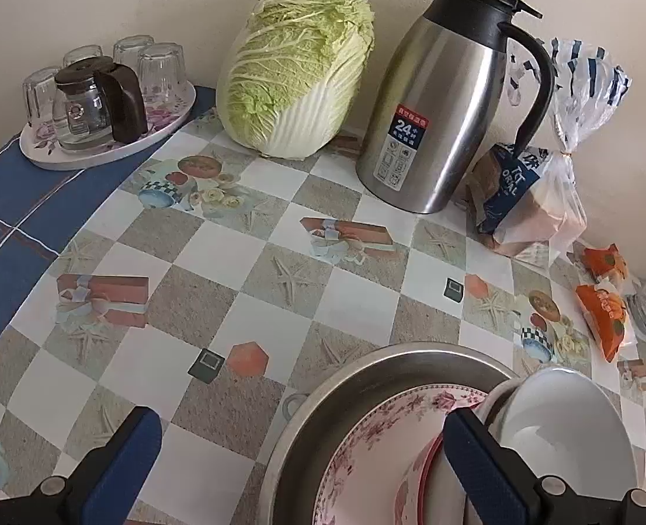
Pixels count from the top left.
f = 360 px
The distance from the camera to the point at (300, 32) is 10.8 inches.
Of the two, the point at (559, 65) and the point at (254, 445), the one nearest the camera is the point at (254, 445).
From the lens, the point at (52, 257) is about 10.5 inches away.
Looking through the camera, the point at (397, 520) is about 6.0 inches away.
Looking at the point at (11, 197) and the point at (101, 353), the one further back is the point at (11, 197).
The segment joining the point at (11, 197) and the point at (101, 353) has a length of 10.4 inches.
